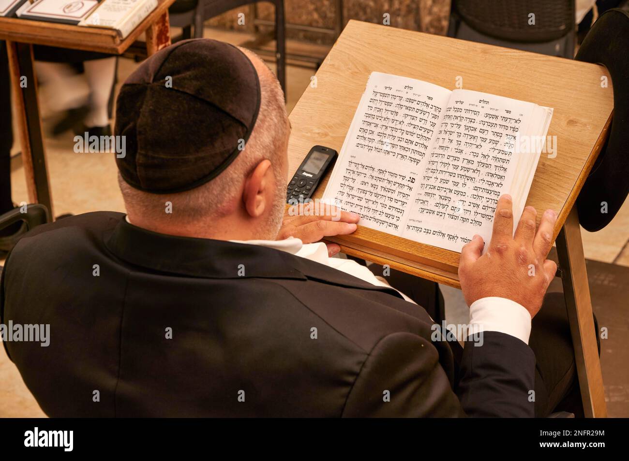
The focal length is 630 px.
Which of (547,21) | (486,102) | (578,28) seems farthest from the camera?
(578,28)

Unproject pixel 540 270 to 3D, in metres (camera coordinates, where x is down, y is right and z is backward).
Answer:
(0.07, 0.42, -1.17)

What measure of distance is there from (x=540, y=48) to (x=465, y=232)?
5.71 feet

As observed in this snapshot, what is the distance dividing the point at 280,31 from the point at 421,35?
169 centimetres

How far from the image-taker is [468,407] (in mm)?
1010

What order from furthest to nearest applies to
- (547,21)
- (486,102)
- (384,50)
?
(547,21) > (384,50) > (486,102)

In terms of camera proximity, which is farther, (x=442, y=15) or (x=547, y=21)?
(x=442, y=15)

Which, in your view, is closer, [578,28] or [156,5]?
[156,5]

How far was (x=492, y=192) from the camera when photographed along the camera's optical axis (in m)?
1.23

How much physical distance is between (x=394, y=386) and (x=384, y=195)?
0.57 meters

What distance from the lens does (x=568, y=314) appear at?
1.45m

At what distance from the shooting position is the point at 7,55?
7.95ft

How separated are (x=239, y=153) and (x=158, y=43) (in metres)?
1.34

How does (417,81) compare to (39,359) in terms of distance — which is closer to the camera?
(39,359)

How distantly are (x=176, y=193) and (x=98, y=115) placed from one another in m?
2.59

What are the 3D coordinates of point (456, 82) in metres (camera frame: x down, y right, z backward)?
(-0.34, 0.32, -1.43)

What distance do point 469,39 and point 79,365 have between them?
2.28 m

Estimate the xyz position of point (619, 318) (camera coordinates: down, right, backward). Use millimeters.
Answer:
(295, 1018, -2111)

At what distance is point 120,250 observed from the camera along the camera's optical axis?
0.90 m

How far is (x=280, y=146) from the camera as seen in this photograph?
95 centimetres

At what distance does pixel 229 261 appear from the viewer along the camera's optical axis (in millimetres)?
874

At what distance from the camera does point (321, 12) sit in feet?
13.7
